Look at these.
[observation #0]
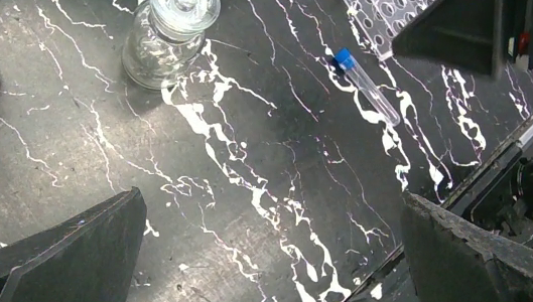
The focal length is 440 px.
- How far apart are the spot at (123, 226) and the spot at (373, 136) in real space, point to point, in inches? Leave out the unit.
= 11.5
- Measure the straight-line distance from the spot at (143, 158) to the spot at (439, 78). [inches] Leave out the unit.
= 12.2
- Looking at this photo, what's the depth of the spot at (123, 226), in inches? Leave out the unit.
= 5.2
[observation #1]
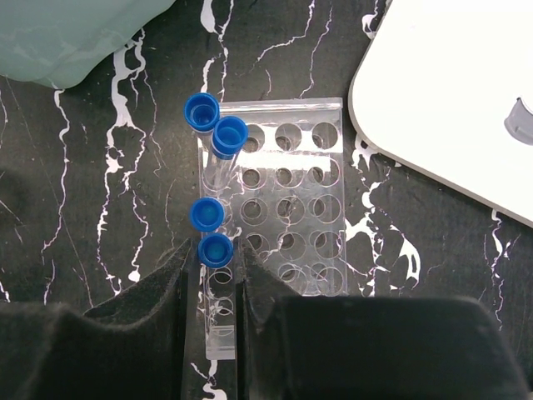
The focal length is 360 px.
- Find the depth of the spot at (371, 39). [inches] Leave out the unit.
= 8.9
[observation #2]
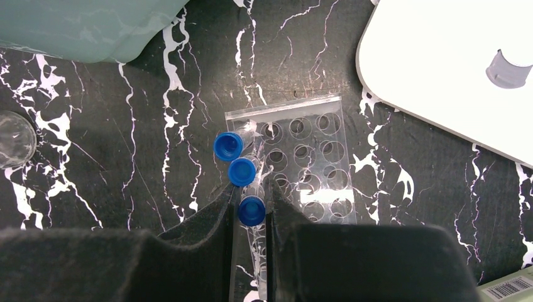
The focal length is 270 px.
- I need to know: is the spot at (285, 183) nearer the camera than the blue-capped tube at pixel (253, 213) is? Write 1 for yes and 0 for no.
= 0
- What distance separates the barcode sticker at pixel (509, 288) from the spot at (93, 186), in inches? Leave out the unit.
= 13.1
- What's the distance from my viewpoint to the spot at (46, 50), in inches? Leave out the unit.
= 5.0
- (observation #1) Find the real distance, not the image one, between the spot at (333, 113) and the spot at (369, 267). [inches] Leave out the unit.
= 3.8
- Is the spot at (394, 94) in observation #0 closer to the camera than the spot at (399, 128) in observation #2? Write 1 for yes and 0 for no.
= 0
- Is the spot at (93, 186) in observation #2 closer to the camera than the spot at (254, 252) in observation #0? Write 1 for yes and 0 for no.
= 1
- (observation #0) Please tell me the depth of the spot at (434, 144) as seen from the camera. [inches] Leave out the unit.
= 16.5
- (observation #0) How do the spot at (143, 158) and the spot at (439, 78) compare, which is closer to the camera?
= spot at (143, 158)
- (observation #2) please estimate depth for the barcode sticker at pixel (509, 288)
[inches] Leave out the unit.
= 8.1
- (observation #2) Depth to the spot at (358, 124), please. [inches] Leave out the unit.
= 8.2
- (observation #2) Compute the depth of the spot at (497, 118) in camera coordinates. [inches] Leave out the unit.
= 7.8
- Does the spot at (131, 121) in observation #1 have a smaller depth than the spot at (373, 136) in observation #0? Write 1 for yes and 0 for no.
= 1
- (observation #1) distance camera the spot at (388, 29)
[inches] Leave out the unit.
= 8.4
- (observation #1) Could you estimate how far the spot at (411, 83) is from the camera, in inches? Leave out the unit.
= 8.8
